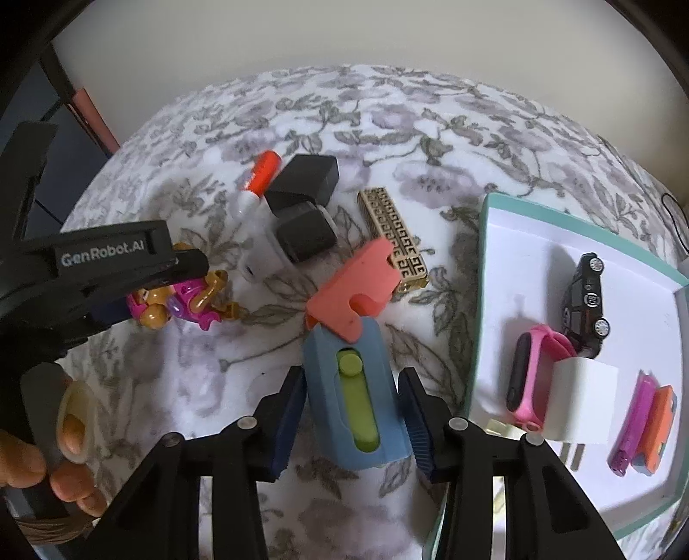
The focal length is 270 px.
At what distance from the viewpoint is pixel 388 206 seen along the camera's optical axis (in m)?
0.17

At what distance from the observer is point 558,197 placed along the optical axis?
17.2cm

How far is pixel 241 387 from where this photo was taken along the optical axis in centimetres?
15.3

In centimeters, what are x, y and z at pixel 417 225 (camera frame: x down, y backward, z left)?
(-5.6, -18.0, -4.9)

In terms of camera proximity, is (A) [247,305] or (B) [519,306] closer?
(B) [519,306]

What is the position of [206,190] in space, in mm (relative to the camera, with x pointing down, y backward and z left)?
(-120, -233, 151)

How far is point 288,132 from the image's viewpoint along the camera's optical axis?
9.66 inches

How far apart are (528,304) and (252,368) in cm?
18.3

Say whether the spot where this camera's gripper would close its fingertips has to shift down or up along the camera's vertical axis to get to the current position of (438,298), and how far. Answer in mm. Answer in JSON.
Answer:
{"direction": "up", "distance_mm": 40}

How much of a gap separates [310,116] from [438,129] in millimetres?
149

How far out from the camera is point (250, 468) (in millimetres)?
60

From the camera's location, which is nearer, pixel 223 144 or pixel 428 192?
pixel 428 192

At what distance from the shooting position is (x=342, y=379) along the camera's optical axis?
4.32 inches

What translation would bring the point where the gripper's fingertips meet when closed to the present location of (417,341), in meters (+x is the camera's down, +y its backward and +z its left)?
(-0.015, -0.021, -0.038)

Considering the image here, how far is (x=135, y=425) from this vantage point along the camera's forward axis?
14.8 centimetres

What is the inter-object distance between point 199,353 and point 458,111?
0.36 meters

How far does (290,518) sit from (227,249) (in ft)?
0.66

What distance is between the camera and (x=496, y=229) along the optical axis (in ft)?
0.55

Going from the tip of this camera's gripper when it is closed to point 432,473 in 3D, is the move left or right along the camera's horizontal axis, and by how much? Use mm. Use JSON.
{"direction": "right", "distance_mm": 22}

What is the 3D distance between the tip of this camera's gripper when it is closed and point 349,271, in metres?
0.05

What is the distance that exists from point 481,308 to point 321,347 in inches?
3.23

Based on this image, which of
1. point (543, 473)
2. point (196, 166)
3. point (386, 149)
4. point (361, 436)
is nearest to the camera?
point (543, 473)

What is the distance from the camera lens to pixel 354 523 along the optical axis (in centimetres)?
11.4

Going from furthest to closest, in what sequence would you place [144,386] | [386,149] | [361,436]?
1. [386,149]
2. [144,386]
3. [361,436]

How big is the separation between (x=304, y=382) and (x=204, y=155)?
0.30 meters

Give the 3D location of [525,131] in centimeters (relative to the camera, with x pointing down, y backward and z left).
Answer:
(-20.5, -21.3, -20.9)
